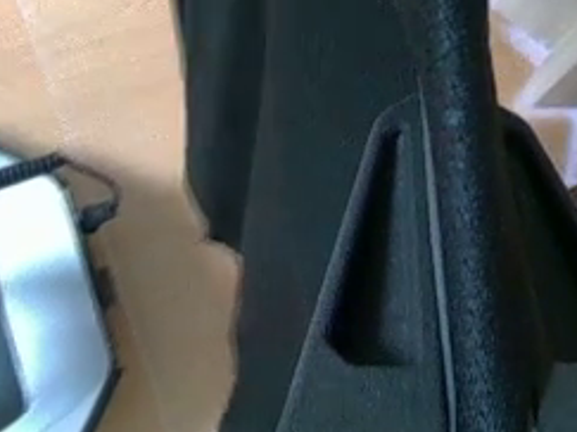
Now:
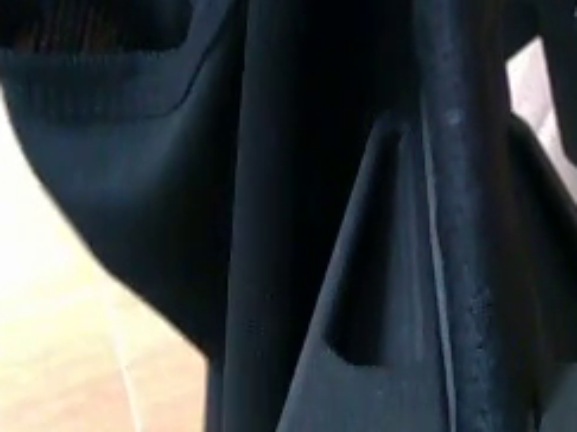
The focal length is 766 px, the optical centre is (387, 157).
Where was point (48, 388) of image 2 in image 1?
out of view
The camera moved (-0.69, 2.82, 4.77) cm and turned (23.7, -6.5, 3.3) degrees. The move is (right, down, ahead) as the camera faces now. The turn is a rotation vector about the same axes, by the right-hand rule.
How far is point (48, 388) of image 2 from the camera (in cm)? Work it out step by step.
In image 1: out of view, so can't triangulate
Estimated depth ≈ 108.4 cm
